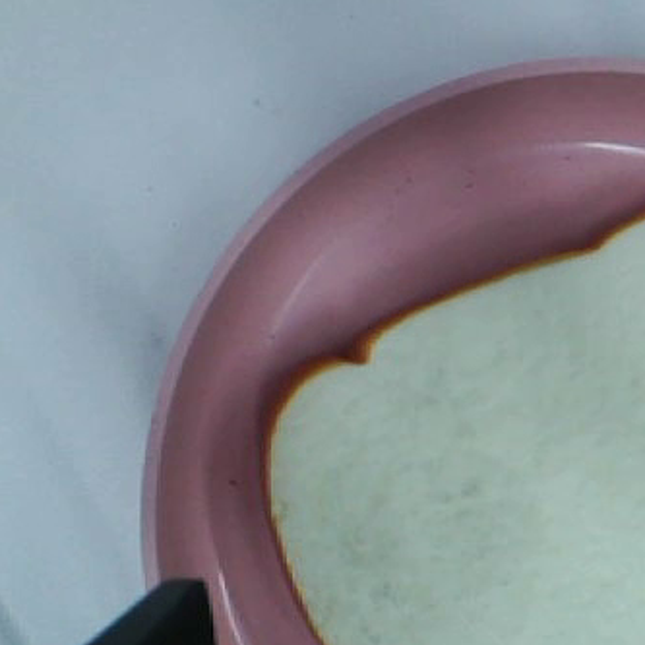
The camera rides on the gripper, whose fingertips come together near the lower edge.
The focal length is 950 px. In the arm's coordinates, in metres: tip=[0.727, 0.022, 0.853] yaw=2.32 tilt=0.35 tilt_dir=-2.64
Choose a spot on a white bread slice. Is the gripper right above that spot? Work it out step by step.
White bread slice: at (514, 500)
Spot straight below the gripper: (410, 517)
Offset right in the image ≈ 0.024 m
Offset up in the image ≈ 0.004 m
Image right, in the arm's axes = (cos(yaw), sin(yaw)) = (cos(2.32), sin(2.32)) = (-0.681, 0.732)
Image up, in the arm's axes = (-sin(yaw), cos(yaw)) = (-0.732, -0.681)
Move = offset right × image right + offset up × image up = 0.024 × (-0.681, 0.732) + 0.004 × (-0.732, -0.681) = (-0.019, 0.015) m
Target = tip + move = (0.727, 0.022) + (-0.019, 0.015) = (0.708, 0.037) m
Distance to move = √((-0.019)² + 0.015²) = 0.024 m
Lined up (within 0.02 m)? 0.024 ≥ 0.02, so no
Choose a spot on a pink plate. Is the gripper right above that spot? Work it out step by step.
Pink plate: at (496, 171)
Spot straight below the gripper: (410, 517)
Offset right in the image ≈ 0.021 m
Offset up in the image ≈ 0.083 m
Image right, in the arm's axes = (cos(yaw), sin(yaw)) = (cos(2.32), sin(2.32)) = (-0.681, 0.732)
Image up, in the arm's axes = (-sin(yaw), cos(yaw)) = (-0.732, -0.681)
Move = offset right × image right + offset up × image up = 0.021 × (-0.681, 0.732) + 0.083 × (-0.732, -0.681) = (-0.075, -0.041) m
Target = tip + move = (0.727, 0.022) + (-0.075, -0.041) = (0.652, -0.019) m
Distance to move = √((-0.075)² + (-0.041)²) = 0.085 m
Lined up (within 0.02 m)? 0.085 ≥ 0.02, so no
